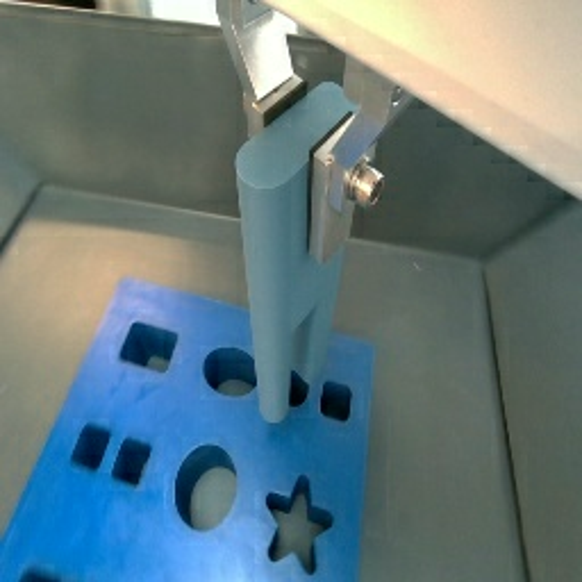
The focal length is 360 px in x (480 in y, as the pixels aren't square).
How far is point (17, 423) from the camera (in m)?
0.312
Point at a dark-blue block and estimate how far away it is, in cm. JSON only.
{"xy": [148, 410], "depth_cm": 26.7}
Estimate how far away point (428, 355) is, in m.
0.345
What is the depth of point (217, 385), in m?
0.318
